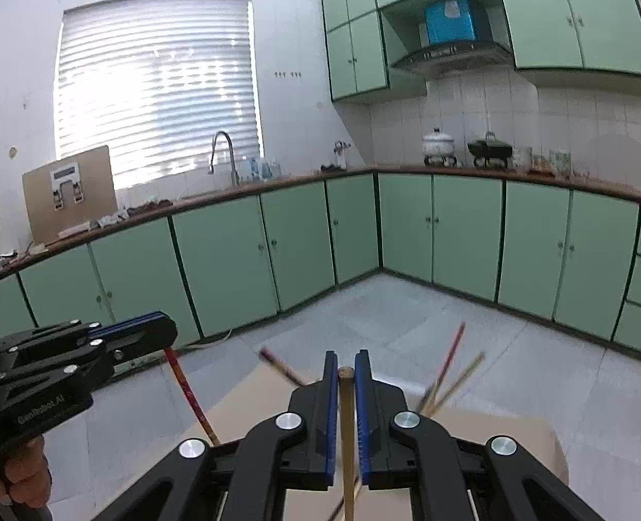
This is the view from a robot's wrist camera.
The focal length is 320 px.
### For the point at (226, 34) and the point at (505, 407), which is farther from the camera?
the point at (226, 34)

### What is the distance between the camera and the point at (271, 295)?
5.8 feet

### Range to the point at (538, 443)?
1.1 feet

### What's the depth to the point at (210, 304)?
5.2 feet

